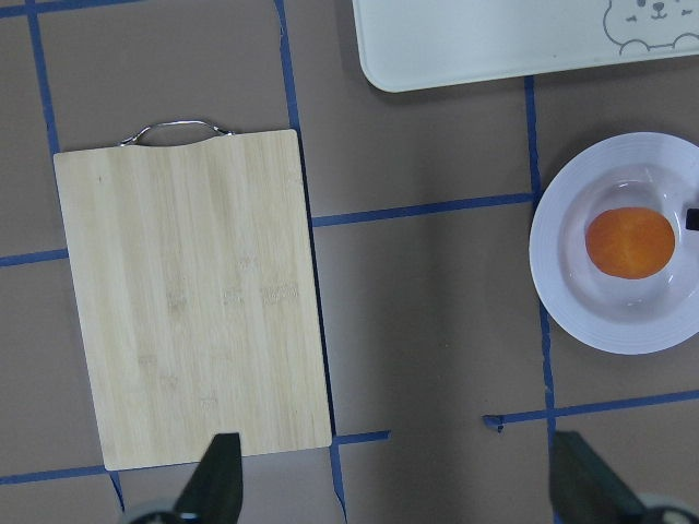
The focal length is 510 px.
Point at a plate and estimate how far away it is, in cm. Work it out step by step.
Pixel: (647, 169)
Edge pixels: (614, 137), (614, 352)
Apparent span = 352 - 137 = 215 px
Physical span: about 21.8 cm
Depth = focal length * physical span / apparent span = 510 * 21.8 / 215 = 51.7 cm
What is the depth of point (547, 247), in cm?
51.0
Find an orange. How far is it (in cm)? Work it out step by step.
Pixel: (629, 240)
Edge pixels: (630, 207), (630, 278)
Apparent span = 278 - 207 = 71 px
Physical span: about 6.8 cm
Depth = focal length * physical span / apparent span = 510 * 6.8 / 71 = 48.8 cm
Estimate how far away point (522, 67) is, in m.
0.510
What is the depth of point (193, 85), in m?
0.503
